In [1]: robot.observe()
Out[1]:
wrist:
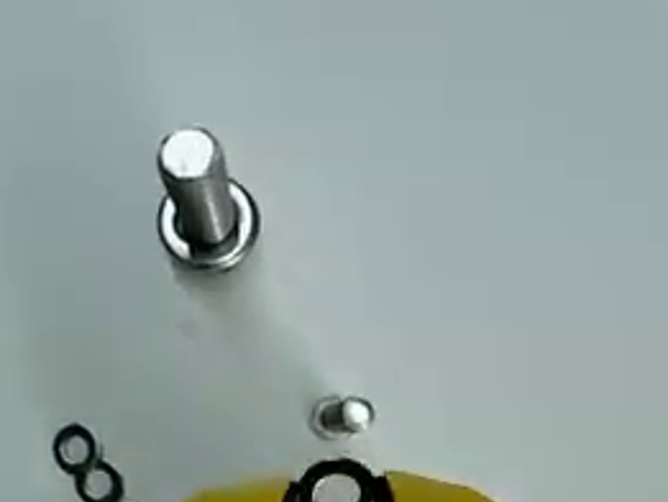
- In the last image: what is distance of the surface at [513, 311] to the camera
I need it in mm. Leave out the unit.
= 211
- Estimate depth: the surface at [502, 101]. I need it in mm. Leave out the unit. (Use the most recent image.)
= 245
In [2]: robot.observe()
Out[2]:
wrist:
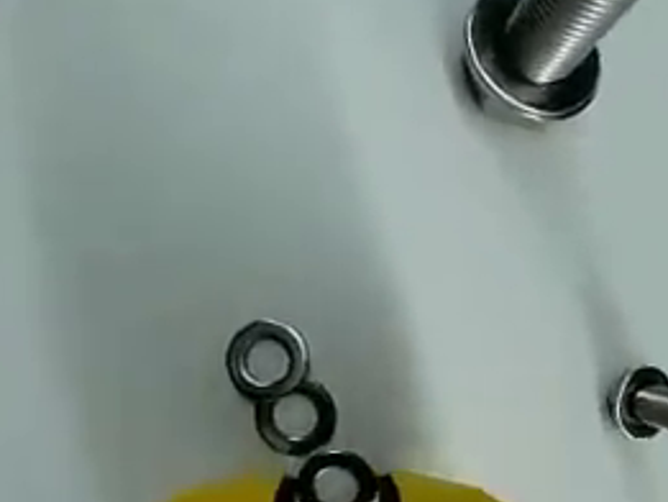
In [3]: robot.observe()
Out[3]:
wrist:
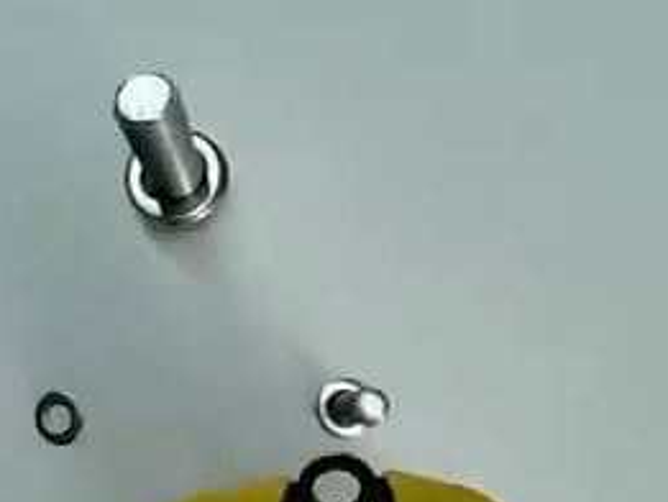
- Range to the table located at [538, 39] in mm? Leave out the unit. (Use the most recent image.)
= 243
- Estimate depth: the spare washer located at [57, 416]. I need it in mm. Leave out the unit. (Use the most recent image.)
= 173
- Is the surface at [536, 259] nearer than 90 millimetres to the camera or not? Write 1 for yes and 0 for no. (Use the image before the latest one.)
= 0
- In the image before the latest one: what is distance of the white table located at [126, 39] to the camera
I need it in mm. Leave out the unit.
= 137
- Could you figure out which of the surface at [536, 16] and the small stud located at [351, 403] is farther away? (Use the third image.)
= surface at [536, 16]
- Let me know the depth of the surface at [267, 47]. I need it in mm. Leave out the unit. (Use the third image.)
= 226
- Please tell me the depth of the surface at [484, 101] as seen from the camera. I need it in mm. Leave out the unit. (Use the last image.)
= 228
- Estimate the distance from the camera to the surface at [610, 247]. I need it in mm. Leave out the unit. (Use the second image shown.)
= 132
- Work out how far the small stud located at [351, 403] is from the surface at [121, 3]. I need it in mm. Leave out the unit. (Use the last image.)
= 209
